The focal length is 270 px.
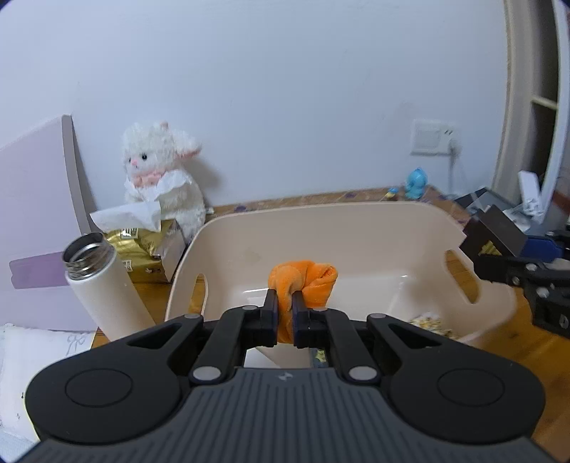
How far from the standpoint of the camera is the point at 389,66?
1.578 ft

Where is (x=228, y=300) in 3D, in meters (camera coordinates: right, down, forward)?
(-0.076, 0.091, 0.343)

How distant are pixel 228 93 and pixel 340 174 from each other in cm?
31.3

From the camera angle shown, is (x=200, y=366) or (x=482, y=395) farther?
(x=200, y=366)

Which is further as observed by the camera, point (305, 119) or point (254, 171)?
point (254, 171)

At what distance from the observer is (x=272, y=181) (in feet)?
1.951

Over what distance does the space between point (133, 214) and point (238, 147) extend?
0.266 metres

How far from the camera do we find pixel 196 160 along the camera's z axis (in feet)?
1.760

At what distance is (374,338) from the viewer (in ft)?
0.274

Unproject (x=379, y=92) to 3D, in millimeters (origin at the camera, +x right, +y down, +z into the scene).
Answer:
(211, -315, 513)

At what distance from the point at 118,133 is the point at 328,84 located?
46.2cm

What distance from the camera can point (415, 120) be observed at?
56.0cm

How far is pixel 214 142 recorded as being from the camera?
20.59 inches

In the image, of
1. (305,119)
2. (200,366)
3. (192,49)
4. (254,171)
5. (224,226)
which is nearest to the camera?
(200,366)

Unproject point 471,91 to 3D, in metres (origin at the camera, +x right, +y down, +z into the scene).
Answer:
(0.517, -0.390, 0.526)

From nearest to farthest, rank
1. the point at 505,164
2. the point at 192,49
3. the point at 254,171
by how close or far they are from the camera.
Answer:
the point at 192,49
the point at 254,171
the point at 505,164

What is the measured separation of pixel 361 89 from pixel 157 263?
526mm

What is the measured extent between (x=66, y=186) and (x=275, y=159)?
47.4 cm

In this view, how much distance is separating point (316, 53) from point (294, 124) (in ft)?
0.539

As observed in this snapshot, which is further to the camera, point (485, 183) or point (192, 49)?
point (485, 183)

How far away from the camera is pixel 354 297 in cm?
34.5

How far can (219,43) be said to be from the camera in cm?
41.3

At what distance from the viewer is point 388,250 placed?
13.84 inches
